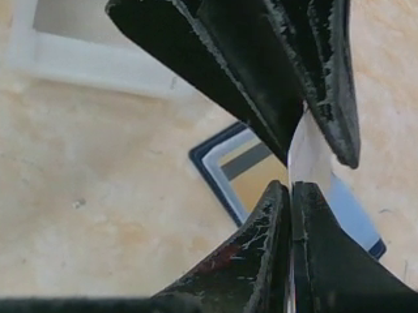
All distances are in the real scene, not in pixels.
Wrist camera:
Input: What's the length of the vector from the spot at pixel (16, 274) to the spot at pixel (192, 257)? Round it.
Output: 11 centimeters
Input: Straight-line distance, the spot at pixel (165, 132) to the spot at pixel (411, 197)? Round it.
Output: 24 centimeters
Input: Which one is closer to the lens, the spot at pixel (411, 197) or the spot at pixel (165, 132), in this image?
Output: the spot at pixel (165, 132)
Input: the depth at the spot at pixel (362, 9)? Round it.
Output: 57 centimeters
Input: Tell me how far it is between the spot at pixel (362, 9) and the spot at pixel (414, 196). Round it.
Output: 20 centimeters
Input: Under 20 centimeters from the camera, the spot at pixel (74, 127)? Yes or no?
Output: no
